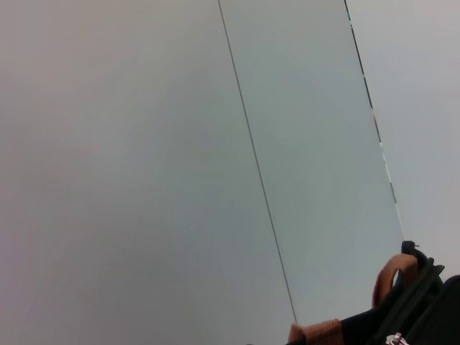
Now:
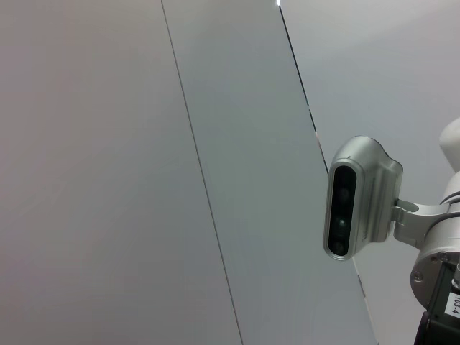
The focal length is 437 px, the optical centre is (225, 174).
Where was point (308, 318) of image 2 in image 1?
[339, 219]
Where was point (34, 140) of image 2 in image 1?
[77, 41]
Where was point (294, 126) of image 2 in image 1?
[331, 31]
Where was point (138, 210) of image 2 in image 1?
[176, 112]
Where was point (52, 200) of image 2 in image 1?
[97, 99]
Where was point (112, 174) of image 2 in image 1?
[151, 76]
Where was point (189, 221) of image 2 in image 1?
[225, 124]
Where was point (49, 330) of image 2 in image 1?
[103, 214]
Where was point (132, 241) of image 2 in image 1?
[172, 141]
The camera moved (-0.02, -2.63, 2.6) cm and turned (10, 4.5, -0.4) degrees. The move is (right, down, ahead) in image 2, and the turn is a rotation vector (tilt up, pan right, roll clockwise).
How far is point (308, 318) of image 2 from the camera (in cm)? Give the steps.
Same point in image 1: (339, 219)
Lens distortion: small
With the camera's turn undone = (339, 219) rotated by (-10, -4.5, 0.4) degrees = (306, 298)
Disparity in y = 298 − 318 = -20 px
Pixels from centre = 298 − 174 = 124 px
Depth = (focal length × move down − pixels from centre × move ahead) / disparity = (437 × (-2.63) − 124 × 2.6) / (-20) = (-1149.31 − 322.4) / (-20) = -1471.71 / (-20) = 73.6 cm
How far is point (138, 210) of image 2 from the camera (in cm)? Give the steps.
Same point in image 1: (176, 112)
Lens distortion: small
With the camera's turn undone = (176, 112) rotated by (-10, -4.5, 0.4) degrees = (142, 188)
Disparity in y = 188 − 210 = -22 px
Pixels from centre = 188 − 174 = 14 px
Depth = (focal length × move down − pixels from centre × move ahead) / disparity = (437 × (-2.63) − 14 × 2.6) / (-22) = (-1149.31 − 36.4) / (-22) = -1185.71 / (-22) = 53.9 cm
